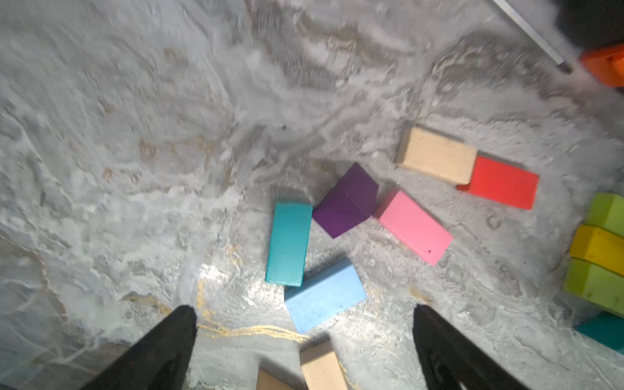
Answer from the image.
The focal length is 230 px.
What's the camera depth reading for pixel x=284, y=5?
18 cm
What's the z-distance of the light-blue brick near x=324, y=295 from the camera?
19 cm
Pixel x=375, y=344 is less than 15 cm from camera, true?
no
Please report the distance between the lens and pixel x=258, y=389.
18 cm
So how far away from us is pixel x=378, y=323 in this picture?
21 cm
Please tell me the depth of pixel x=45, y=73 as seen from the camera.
17 cm
